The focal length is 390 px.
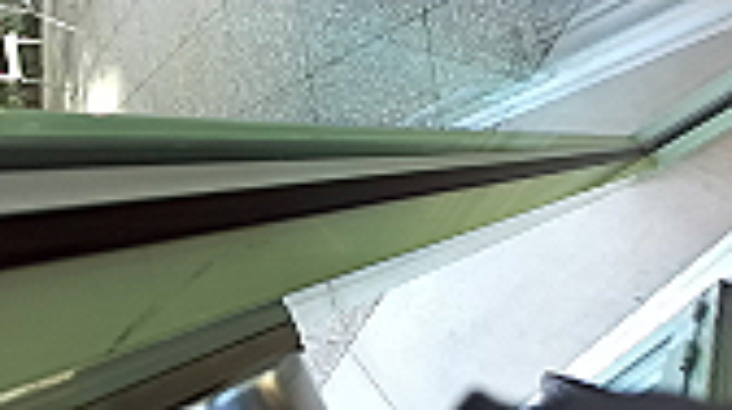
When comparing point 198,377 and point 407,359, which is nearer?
point 198,377

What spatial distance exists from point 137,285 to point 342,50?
52.04 inches

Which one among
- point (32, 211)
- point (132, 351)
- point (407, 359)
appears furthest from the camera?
point (407, 359)

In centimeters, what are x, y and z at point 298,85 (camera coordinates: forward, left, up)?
(148.6, 24.8, 45.6)

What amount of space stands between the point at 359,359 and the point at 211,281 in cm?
127.6

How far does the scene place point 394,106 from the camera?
48.61 inches

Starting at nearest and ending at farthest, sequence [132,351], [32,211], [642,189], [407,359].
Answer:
[32,211] → [132,351] → [642,189] → [407,359]

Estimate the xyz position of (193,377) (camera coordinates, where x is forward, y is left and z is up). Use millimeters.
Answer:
(151, 65, -66)

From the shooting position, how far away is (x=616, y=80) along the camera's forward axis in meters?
0.908

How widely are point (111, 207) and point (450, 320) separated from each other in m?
1.119

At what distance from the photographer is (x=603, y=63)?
35.97 inches

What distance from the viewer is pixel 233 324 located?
17.2 cm

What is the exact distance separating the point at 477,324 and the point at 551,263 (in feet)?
0.886

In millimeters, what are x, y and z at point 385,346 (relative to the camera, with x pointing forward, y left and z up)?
(1284, -70, -461)

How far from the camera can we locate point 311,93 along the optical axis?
1.445m

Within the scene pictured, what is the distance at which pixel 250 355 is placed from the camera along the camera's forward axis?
0.166m

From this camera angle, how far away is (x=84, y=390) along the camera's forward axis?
0.134 metres

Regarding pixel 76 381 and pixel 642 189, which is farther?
pixel 642 189

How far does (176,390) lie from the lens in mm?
147

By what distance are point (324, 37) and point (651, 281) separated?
1.200 metres

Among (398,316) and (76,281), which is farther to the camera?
(398,316)

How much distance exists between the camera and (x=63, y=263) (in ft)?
0.399

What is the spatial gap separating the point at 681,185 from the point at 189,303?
99.2cm
